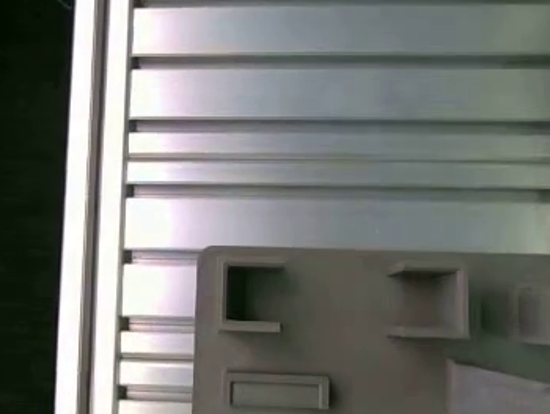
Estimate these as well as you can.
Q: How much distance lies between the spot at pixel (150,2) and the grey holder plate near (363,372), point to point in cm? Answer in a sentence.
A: The 3D distance between the spot at pixel (150,2) and the grey holder plate near (363,372) comes to 25.8 centimetres.
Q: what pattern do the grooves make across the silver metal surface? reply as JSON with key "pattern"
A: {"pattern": "parallel horizontal stripes"}
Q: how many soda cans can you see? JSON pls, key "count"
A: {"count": 0}
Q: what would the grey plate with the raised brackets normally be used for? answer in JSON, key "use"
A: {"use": "holding parts in place"}
